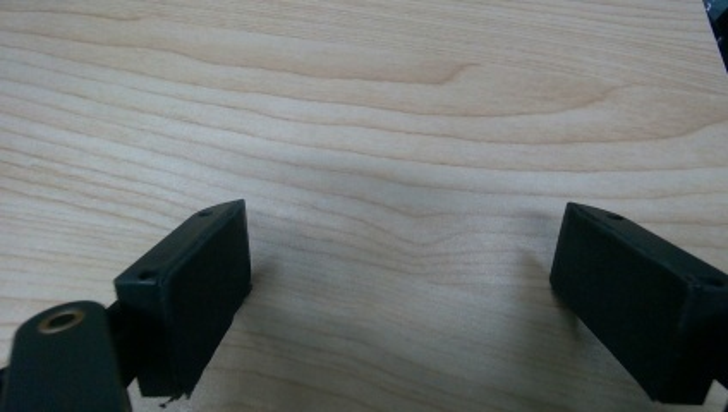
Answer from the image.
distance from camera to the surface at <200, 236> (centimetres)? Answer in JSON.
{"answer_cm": 7.0}
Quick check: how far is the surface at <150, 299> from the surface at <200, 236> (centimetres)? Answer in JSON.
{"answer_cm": 1.5}
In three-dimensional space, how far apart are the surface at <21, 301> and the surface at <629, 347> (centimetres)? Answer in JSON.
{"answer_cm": 14.6}
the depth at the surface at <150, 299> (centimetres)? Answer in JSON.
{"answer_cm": 5.8}
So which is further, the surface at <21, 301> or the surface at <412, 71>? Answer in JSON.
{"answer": "surface at <412, 71>"}
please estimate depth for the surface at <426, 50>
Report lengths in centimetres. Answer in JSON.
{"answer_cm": 14.3}
